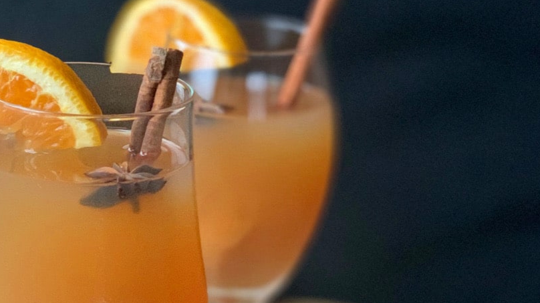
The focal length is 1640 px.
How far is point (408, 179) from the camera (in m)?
0.930
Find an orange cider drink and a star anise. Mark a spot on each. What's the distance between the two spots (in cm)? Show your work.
Orange cider drink: at (253, 212), depth: about 69.1 cm
Star anise: at (122, 184), depth: about 52.6 cm
Offset in the image plane: about 5.1 cm
Depth offset = 69.1 - 52.6 = 16.5 cm
Total distance = sqrt(offset in the image plane^2 + depth offset^2) = sqrt(5.1^2 + 16.5^2) = 17.3 cm
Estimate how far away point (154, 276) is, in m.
0.535
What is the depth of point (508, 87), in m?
0.907
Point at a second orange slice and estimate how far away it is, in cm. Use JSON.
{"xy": [172, 28], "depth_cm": 70.0}
